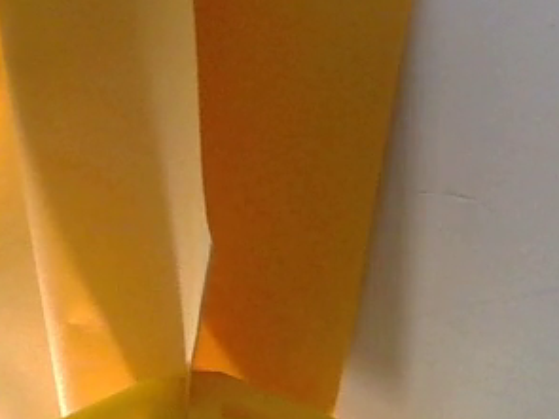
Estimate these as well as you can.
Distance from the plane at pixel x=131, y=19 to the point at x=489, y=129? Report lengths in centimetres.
About 4.4 centimetres.
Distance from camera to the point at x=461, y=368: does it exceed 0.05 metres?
Yep.
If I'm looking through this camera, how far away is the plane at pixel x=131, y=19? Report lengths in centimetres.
Around 9.1 centimetres.
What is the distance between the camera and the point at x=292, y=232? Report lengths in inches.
Depth: 3.6 inches.
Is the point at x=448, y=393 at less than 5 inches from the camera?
Yep.
